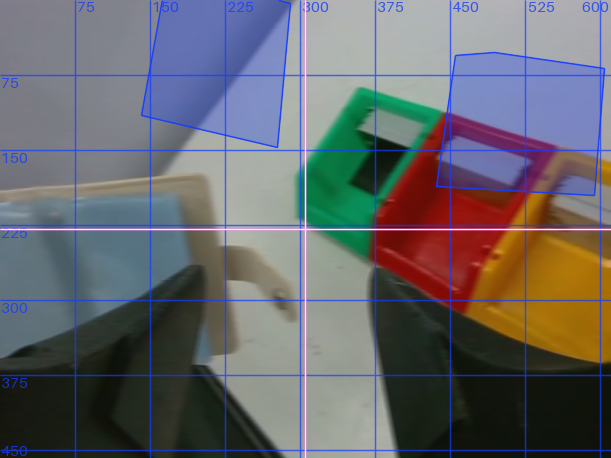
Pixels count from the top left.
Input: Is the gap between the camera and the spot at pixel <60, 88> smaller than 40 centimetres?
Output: No.
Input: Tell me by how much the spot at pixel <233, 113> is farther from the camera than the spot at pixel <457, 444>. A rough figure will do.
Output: 67 centimetres.
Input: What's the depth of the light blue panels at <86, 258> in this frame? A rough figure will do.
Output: 21 centimetres.
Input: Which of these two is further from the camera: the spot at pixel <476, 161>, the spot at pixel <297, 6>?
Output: The spot at pixel <297, 6>.
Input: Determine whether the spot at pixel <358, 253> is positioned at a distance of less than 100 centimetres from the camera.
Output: Yes.
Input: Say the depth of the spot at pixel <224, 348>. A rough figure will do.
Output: 23 centimetres.
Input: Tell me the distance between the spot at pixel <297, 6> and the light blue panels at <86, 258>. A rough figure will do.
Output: 72 centimetres.
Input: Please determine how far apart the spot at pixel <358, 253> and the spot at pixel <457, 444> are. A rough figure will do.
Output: 46 centimetres.
